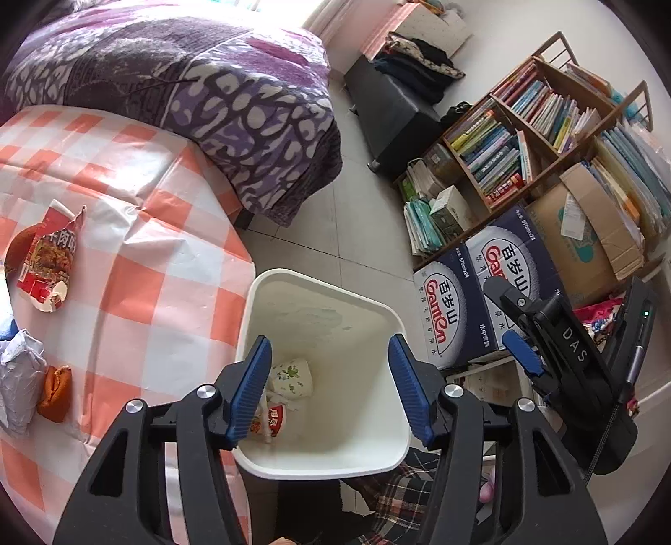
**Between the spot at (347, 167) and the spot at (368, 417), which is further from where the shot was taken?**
the spot at (347, 167)

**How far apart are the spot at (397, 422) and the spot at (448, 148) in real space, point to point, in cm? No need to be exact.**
approx. 104 cm

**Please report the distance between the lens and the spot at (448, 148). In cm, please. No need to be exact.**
approx. 91 cm

